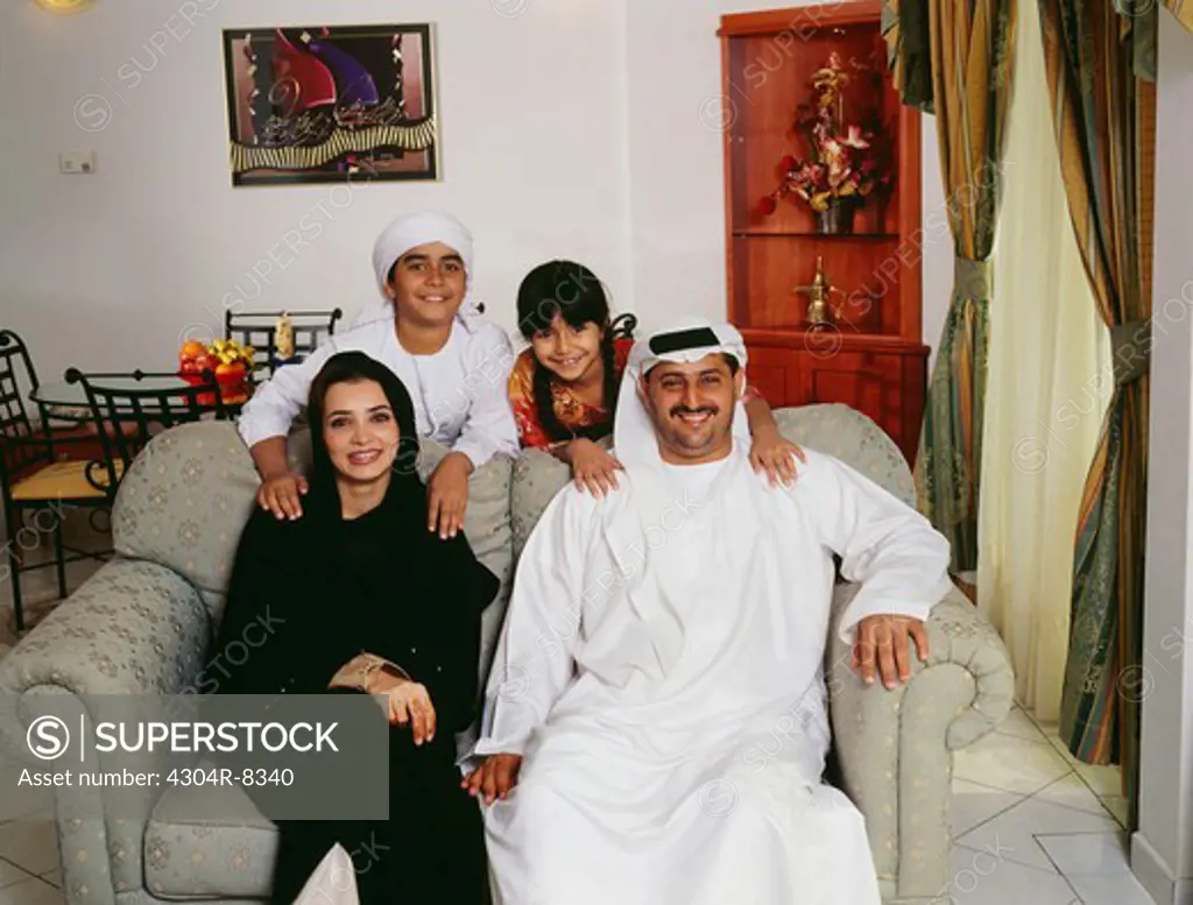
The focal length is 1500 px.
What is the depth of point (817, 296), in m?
6.070
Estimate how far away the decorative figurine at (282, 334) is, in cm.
593.0
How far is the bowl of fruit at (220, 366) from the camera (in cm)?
541.4
